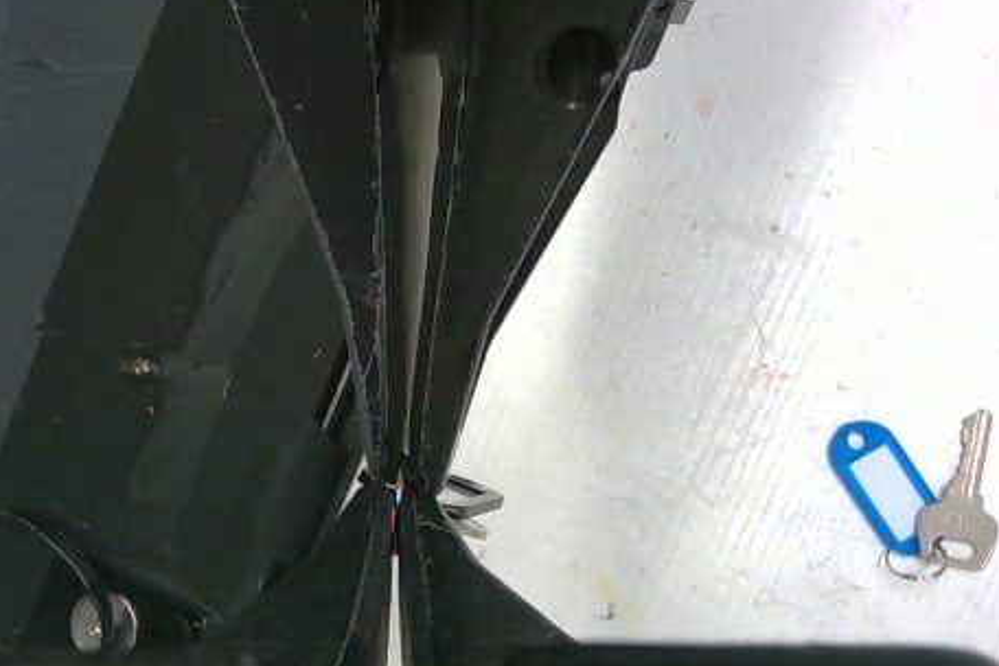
The blue-tagged key @ (870, 463) narrower than 1 cm? Yes or no? Answer: no
To be horizontally centred in the wrist-camera photo, does the small silver key @ (958, 520) need to move right or left? Answer: left
left or right: which way should the blue-tagged key @ (870, 463) move to be centred horizontally in the shot? Answer: left
